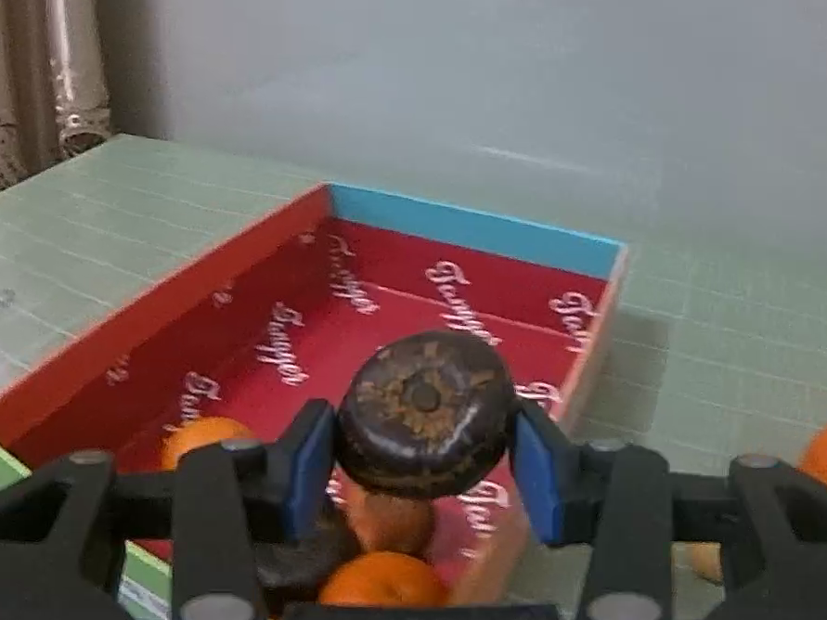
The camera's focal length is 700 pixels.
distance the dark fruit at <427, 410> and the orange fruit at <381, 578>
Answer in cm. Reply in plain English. The dark fruit at <427, 410> and the orange fruit at <381, 578> are 8.0 centimeters apart.
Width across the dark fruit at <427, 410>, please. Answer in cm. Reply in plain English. The dark fruit at <427, 410> has a width of 3.0 centimeters.
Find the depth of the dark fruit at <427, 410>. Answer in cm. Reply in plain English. The image puts the dark fruit at <427, 410> at a depth of 12.2 centimeters.
